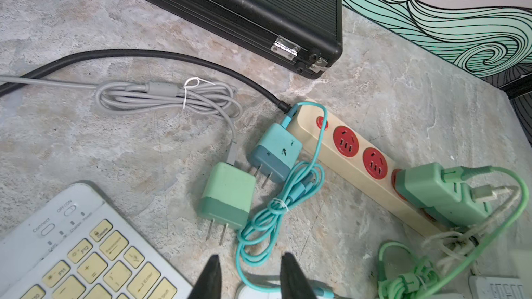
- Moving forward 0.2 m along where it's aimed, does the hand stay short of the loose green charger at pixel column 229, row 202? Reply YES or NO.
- NO.
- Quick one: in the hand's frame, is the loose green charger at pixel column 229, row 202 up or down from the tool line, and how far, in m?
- Down by 0.05 m.
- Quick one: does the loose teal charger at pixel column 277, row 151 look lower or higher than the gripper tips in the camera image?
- Higher.
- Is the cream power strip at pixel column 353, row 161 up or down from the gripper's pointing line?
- Down.
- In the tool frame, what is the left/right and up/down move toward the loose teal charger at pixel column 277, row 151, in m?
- Right by 0.03 m, down by 0.04 m.
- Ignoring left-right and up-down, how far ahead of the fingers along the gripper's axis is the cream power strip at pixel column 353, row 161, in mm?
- Roughly 163 mm.
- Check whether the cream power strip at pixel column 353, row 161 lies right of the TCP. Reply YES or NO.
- YES.
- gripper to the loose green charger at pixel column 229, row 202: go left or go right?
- Left.
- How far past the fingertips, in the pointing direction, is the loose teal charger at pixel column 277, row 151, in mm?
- Roughly 138 mm.
